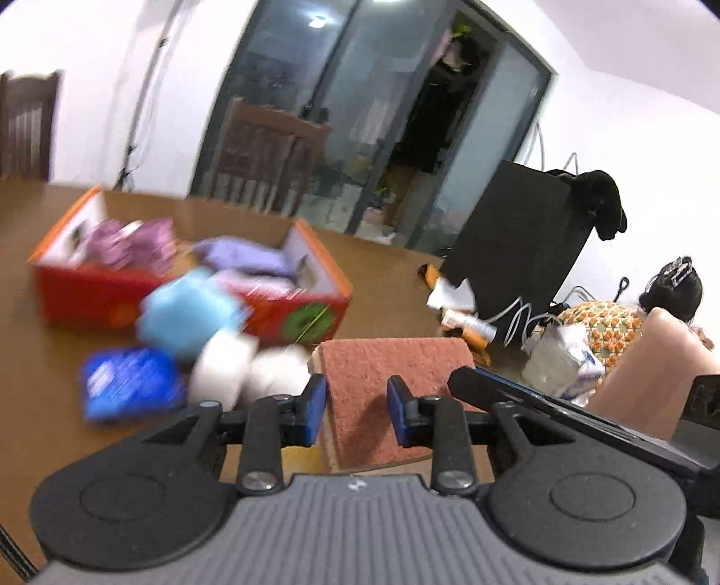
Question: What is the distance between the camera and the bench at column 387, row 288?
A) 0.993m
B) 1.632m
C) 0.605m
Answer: C

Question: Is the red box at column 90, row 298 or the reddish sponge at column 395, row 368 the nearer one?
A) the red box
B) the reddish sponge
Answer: B

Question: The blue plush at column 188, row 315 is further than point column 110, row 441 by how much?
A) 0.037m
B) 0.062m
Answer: B

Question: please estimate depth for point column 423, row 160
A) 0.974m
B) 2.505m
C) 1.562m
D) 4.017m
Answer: B

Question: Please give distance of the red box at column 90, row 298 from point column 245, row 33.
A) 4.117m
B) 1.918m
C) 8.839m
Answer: B

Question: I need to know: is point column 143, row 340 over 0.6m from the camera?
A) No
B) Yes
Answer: A

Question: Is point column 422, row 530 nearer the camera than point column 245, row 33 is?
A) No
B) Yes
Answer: B

